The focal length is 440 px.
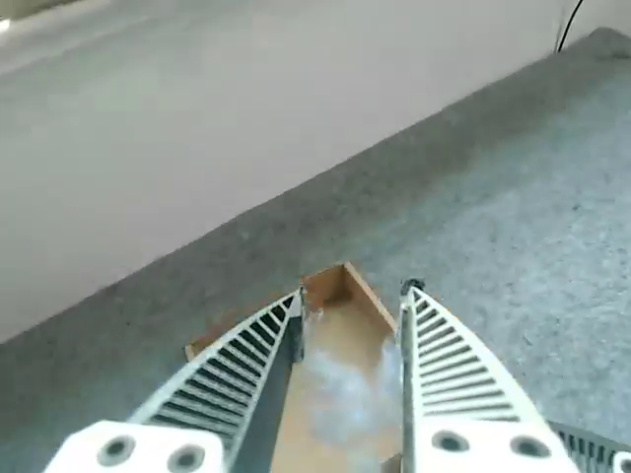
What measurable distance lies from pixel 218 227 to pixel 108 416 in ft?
0.726

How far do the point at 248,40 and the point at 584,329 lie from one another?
0.372m

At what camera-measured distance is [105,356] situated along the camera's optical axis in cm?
42.5

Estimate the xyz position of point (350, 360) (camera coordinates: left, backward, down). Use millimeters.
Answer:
(-29, -370, 103)

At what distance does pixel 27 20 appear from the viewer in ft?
0.972

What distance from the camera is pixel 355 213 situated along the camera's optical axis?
1.590 feet

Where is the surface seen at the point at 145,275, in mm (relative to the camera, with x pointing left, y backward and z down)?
(185, -487, 42)

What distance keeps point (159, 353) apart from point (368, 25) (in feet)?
1.254

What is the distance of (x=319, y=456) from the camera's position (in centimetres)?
32.3

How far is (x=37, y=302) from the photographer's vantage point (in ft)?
1.503

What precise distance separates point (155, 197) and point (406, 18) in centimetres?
32.3

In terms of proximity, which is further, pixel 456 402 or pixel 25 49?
pixel 25 49

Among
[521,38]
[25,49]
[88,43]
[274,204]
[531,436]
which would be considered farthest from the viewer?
[521,38]

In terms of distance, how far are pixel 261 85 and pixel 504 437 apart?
0.416m

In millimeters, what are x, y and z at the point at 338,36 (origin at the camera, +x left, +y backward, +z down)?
(-24, -446, -200)

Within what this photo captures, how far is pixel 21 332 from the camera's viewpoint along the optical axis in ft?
1.532

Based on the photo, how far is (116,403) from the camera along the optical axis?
38.9 centimetres

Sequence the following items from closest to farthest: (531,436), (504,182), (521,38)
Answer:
(531,436) → (504,182) → (521,38)

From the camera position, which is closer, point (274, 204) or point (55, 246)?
point (55, 246)

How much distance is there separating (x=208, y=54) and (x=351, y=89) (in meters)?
0.166

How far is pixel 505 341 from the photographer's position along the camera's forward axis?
355 mm

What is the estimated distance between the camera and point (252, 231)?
1.636ft

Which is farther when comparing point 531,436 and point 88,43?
point 88,43
